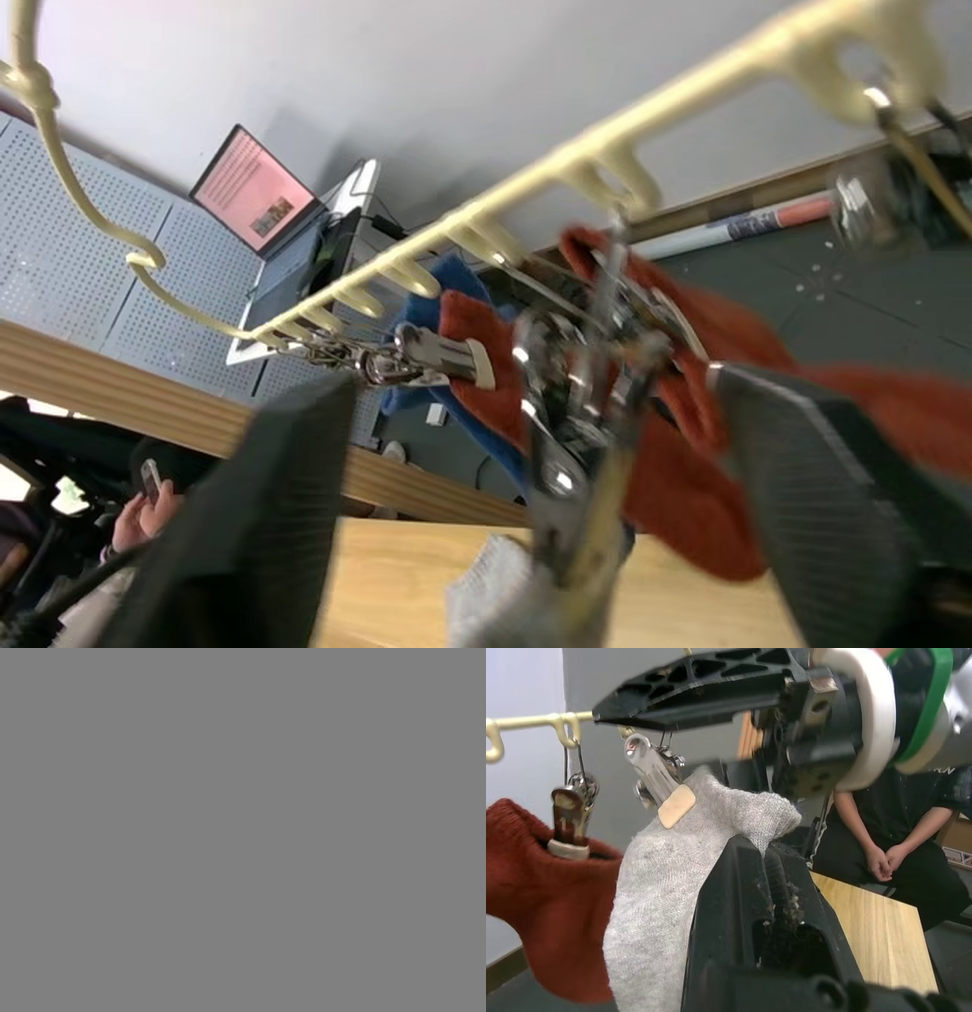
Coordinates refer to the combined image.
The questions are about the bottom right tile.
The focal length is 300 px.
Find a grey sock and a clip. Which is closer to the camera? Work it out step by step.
Grey sock: at (685, 898), depth ≈ 10.0 cm
Clip: at (654, 777), depth ≈ 14.6 cm
Depths: 10.0 < 14.6
Closer: grey sock
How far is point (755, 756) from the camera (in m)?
0.152
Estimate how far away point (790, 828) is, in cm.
10.3
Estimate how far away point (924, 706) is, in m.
0.123
